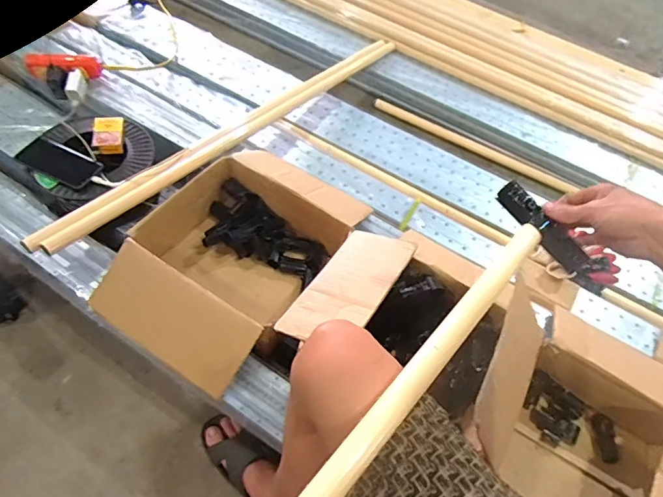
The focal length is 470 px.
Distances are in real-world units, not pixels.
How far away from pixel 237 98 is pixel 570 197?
96.9 cm

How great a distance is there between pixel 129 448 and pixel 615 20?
7.770 feet

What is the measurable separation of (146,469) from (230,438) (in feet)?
0.504

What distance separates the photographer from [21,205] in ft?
3.011

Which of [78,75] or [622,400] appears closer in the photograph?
[622,400]

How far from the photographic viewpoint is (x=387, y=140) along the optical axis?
1.256 meters

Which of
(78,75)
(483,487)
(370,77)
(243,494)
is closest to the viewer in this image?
(483,487)

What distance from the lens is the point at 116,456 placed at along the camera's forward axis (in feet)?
2.708

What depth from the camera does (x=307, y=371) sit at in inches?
18.34

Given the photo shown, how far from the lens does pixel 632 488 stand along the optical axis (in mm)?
806

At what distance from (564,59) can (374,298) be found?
118.0 cm

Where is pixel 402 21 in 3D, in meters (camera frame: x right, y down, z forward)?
(0.231, -0.734, 1.518)

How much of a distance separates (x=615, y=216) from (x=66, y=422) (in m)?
0.927

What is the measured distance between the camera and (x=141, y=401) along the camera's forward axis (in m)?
0.892

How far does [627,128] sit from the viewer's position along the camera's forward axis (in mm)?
1361

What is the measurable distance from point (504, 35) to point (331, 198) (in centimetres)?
96.1

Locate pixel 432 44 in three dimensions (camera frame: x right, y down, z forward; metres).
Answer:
(0.317, -0.644, 1.481)

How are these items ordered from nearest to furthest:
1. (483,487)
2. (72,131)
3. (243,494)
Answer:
(483,487) < (243,494) < (72,131)

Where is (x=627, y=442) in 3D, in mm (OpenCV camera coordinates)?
(538, 352, 853)

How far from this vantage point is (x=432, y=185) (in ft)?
3.895

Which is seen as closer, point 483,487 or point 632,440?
point 483,487

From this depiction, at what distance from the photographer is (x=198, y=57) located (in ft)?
4.457

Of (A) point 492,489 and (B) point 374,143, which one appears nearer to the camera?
(A) point 492,489
